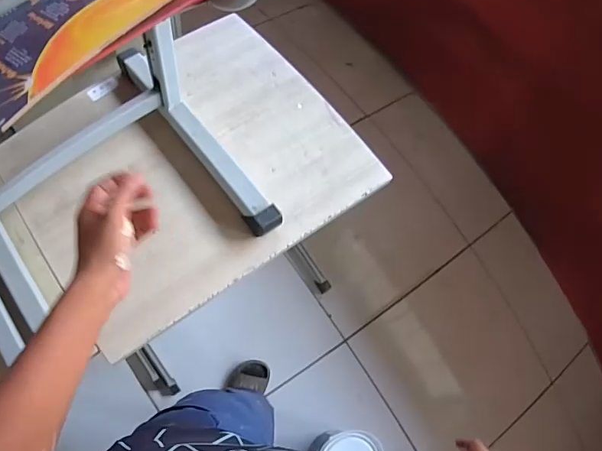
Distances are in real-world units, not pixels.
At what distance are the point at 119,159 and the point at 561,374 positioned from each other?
5.301ft

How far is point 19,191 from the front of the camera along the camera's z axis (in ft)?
2.31

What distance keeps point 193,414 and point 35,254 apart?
420 millimetres

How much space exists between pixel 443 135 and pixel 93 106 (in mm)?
1288

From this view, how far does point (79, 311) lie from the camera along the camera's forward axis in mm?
375

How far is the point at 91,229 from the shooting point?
1.345 ft

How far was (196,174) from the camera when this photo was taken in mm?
805

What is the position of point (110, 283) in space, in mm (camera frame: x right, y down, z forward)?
(-171, 49, 397)

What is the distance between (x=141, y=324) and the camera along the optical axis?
706 mm

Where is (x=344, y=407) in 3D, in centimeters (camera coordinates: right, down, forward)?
(14.4, 54.2, 135.4)

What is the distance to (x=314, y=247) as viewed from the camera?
2.88 metres

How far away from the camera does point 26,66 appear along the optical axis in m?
0.39

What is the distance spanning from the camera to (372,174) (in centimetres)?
87.4

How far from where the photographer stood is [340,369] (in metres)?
1.39

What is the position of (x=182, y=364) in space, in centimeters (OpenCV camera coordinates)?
(-34.2, 40.2, 129.1)
